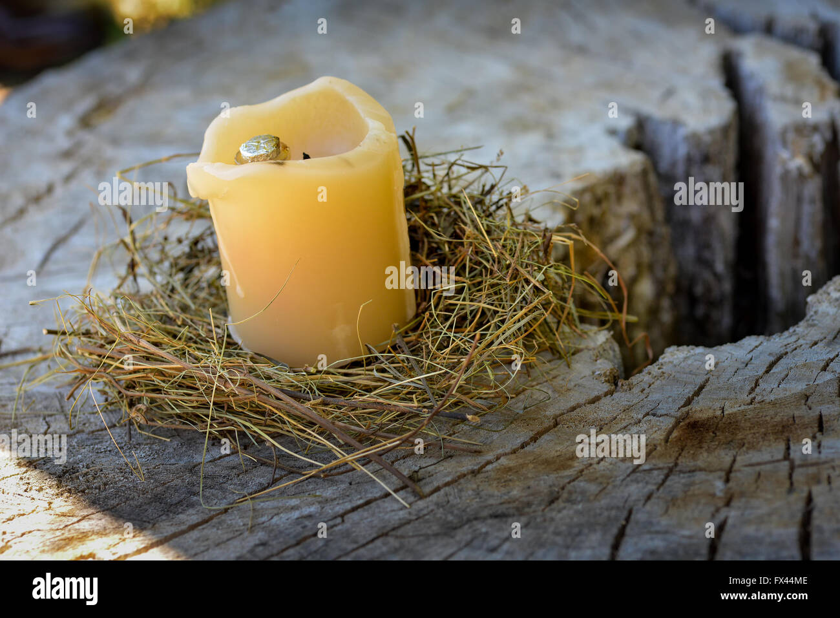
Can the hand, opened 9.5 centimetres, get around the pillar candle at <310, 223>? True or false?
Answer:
true
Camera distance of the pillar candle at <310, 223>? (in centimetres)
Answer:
roughly 39 centimetres
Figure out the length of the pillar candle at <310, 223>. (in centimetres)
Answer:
roughly 9 centimetres
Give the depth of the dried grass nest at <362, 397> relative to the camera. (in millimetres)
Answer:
roughly 387 millimetres
